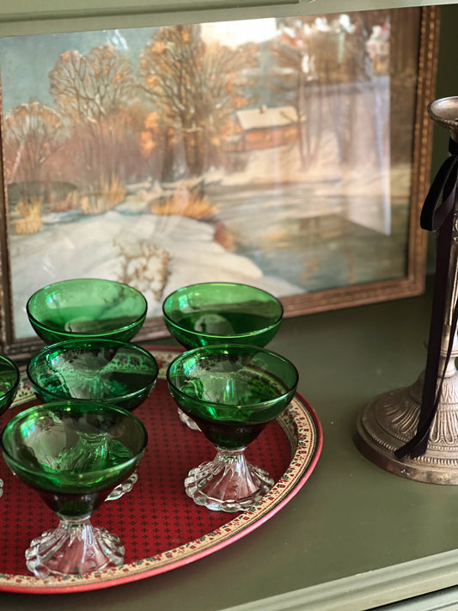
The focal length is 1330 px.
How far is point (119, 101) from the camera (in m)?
0.98
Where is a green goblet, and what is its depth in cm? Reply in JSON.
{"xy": [230, 416], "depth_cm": 85.7}
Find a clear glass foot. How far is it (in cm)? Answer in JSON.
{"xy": [73, 550], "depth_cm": 82.4}
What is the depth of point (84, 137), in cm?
98.1
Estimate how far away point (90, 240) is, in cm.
101.3
